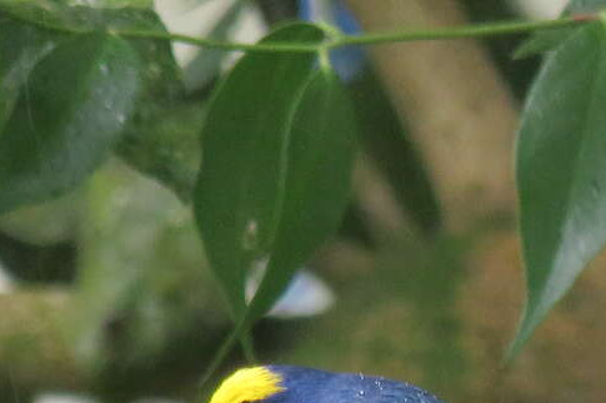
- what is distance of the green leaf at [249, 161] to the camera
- 21.3 in
